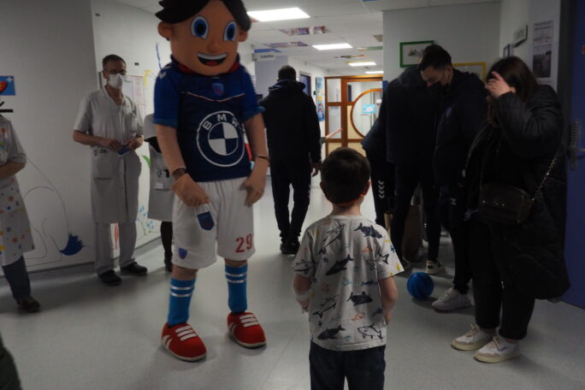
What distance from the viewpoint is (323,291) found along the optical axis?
141cm

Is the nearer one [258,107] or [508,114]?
[508,114]

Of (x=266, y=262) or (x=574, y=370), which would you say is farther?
(x=266, y=262)

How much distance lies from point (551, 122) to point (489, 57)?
3.37m

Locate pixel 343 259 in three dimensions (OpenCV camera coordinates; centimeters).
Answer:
(14, 18, 137)

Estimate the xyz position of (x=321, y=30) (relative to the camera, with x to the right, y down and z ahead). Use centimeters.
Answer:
(40, -231, 684)

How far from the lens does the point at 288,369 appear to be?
2182mm

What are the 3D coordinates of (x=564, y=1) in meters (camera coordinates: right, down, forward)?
(1.49, -1.06, 2.67)

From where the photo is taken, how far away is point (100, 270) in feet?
11.2

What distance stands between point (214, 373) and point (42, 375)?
78cm

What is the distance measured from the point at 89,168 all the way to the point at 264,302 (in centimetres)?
181

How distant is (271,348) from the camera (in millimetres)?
2393

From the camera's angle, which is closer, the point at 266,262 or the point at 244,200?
the point at 244,200

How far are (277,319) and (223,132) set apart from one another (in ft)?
3.69

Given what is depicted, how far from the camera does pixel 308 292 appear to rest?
1.44 metres

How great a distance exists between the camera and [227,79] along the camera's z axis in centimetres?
227

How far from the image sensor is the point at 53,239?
366 cm

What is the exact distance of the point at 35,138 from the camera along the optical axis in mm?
3549

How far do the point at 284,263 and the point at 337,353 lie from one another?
7.72ft

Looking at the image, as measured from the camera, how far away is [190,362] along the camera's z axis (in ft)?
7.50

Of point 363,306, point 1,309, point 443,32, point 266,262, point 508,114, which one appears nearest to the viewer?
point 363,306

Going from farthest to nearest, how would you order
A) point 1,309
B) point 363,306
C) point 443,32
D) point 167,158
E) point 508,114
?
point 443,32 > point 1,309 > point 167,158 > point 508,114 > point 363,306

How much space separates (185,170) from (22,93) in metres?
2.04
